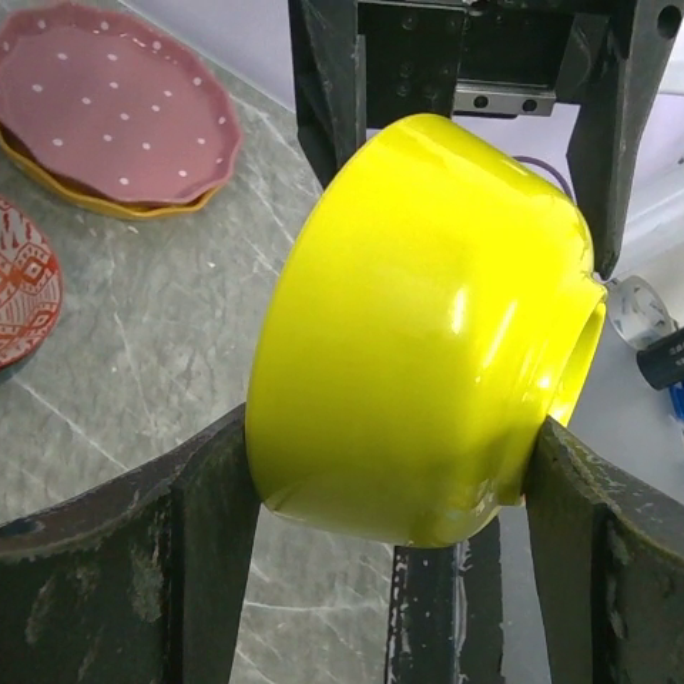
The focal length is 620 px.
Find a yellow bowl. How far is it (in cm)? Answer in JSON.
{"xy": [433, 324], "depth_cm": 11.3}
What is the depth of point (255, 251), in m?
0.571
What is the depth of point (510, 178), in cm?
13.1
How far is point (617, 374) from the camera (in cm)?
88.4
